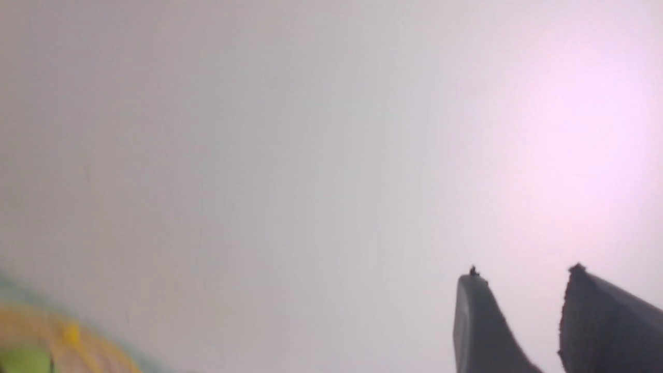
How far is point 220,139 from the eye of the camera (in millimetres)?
565

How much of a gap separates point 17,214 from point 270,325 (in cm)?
34.0

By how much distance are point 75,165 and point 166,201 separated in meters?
0.114

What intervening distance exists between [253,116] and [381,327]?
0.315 m

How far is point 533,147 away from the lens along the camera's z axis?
0.572 metres

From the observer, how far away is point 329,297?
0.607 meters

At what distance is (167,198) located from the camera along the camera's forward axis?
57.8 centimetres

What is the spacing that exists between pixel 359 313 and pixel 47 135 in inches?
17.32

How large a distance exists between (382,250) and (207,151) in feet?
0.813

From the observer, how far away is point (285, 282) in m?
0.601

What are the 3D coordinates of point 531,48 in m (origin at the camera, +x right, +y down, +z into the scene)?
(0.230, -0.166, 0.547)

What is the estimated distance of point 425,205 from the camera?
0.584 meters

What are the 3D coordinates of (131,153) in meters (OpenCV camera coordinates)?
(-0.241, -0.047, 0.566)

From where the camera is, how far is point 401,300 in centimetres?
60.9

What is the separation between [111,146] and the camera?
22.22 inches

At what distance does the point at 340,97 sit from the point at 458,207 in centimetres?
19.9

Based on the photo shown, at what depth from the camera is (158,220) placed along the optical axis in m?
0.583

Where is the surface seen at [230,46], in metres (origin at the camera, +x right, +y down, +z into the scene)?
(-0.117, -0.168, 0.543)
